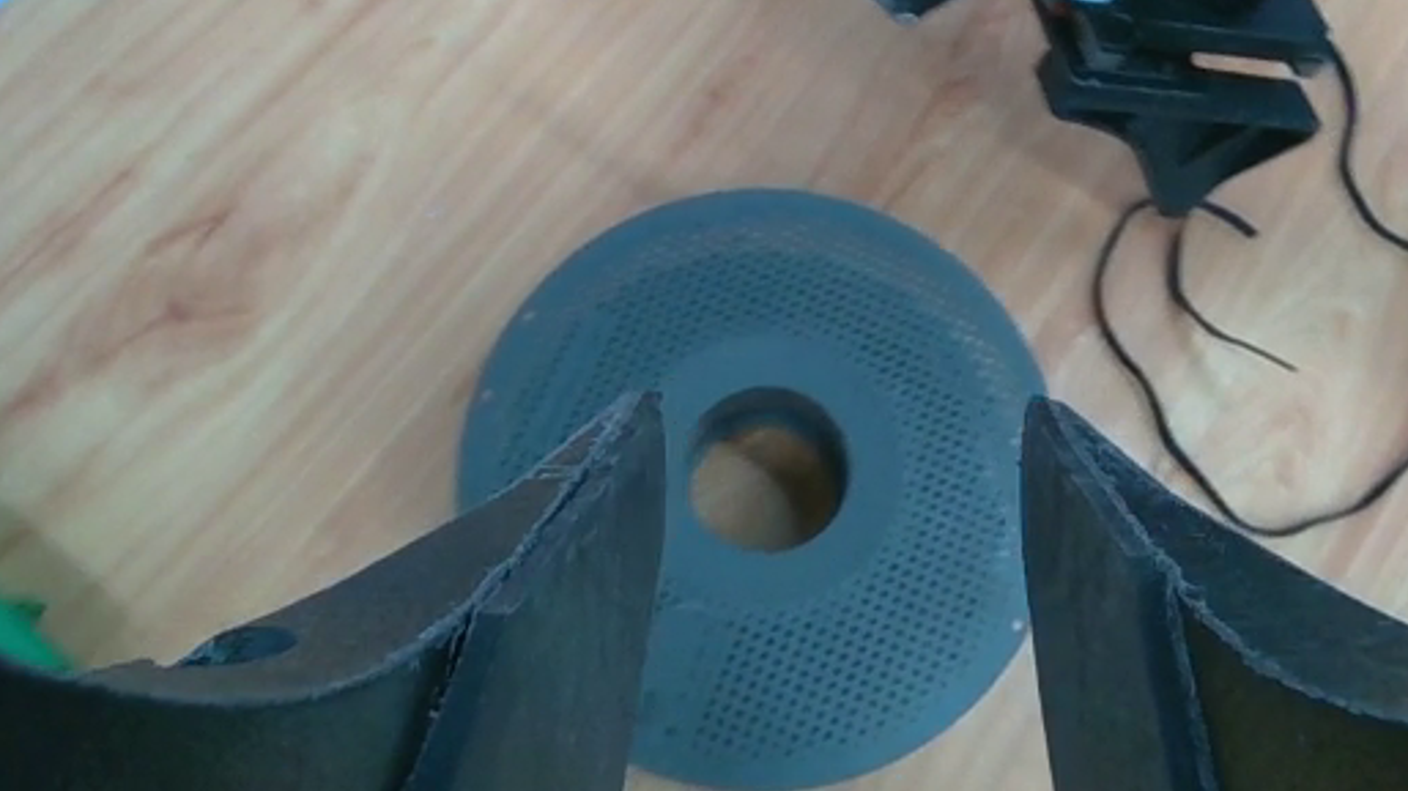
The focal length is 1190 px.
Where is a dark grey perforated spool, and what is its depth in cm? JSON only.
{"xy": [834, 641], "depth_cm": 37.3}
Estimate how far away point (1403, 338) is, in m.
0.500
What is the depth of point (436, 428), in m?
0.449
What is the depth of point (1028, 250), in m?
0.497
